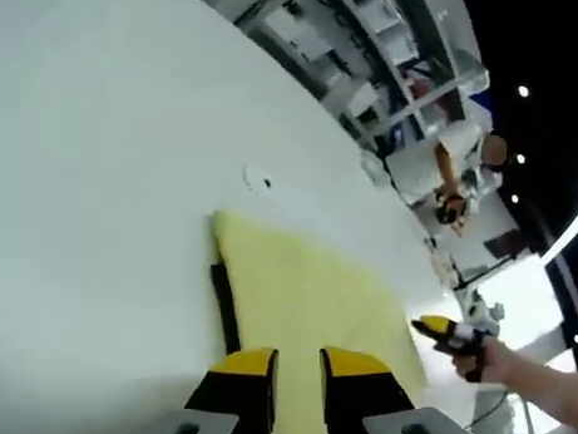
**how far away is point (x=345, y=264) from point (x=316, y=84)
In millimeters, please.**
1795 millimeters

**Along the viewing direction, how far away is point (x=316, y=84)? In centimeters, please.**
180.1 centimeters

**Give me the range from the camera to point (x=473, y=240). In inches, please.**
165.9 inches

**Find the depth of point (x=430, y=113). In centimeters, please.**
249.7 centimeters

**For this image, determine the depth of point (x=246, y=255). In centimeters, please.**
21.0 centimeters

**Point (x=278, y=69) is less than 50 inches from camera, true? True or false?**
true

